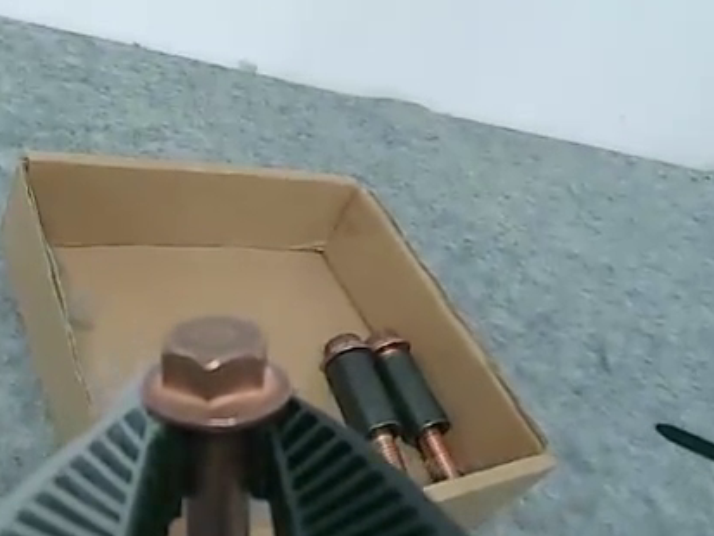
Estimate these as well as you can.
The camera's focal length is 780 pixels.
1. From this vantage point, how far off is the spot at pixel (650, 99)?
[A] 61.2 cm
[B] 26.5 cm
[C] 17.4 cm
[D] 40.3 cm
A
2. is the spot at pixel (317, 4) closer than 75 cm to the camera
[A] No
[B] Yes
B
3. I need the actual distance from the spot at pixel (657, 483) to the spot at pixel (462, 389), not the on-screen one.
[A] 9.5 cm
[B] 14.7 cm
A
